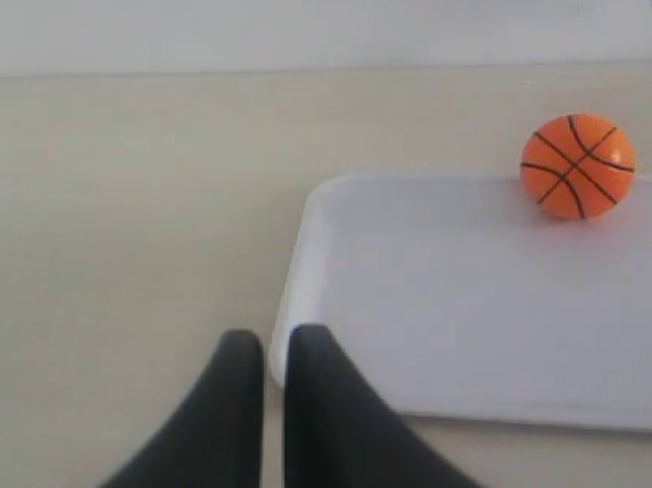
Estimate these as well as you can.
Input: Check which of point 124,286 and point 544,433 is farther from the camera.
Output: point 124,286
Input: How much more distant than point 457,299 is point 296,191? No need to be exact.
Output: 10 cm
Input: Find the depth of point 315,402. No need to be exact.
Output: 9 cm
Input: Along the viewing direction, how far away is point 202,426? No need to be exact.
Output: 9 cm
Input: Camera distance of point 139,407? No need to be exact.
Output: 36 cm
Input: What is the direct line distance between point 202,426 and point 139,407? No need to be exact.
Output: 29 cm
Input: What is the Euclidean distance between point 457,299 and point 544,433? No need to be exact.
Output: 9 cm
